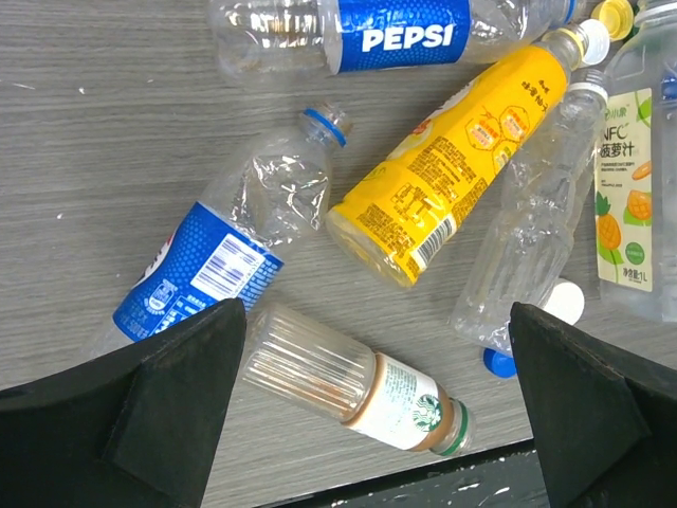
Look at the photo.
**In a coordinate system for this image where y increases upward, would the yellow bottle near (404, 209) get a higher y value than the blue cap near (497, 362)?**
Yes

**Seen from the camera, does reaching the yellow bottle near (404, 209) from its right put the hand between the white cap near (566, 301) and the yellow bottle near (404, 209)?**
Yes

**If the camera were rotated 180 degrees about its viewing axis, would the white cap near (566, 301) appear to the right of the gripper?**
No

